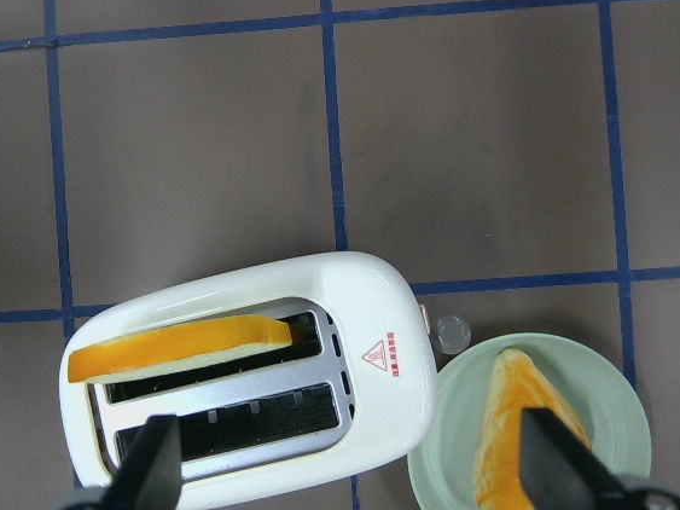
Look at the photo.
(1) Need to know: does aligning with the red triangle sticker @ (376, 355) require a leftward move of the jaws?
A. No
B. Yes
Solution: A
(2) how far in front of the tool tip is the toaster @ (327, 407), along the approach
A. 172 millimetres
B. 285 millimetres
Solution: A
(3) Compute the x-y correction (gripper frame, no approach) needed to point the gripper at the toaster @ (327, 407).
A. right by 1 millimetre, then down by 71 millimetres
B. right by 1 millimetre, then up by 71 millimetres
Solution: A
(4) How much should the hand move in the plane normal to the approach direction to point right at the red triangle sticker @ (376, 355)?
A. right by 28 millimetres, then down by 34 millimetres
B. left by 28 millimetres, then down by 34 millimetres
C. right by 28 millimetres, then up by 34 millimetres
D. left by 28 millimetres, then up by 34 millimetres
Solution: A
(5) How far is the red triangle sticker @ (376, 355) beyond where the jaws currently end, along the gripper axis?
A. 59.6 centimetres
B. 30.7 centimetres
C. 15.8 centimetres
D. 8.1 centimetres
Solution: C
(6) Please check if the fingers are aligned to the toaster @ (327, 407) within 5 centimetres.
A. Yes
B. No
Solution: B
